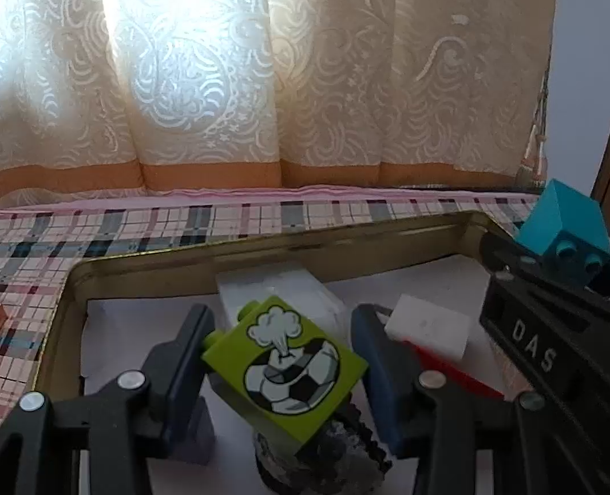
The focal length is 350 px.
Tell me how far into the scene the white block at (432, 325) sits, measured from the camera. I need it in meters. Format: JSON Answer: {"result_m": 0.184}
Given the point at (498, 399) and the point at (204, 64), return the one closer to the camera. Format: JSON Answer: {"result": "point at (498, 399)"}
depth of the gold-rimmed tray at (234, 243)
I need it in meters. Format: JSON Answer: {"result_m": 0.200}
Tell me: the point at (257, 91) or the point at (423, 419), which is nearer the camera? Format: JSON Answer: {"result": "point at (423, 419)"}
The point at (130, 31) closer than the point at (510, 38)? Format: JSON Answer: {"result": true}
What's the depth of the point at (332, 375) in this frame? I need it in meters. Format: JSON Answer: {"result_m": 0.094}
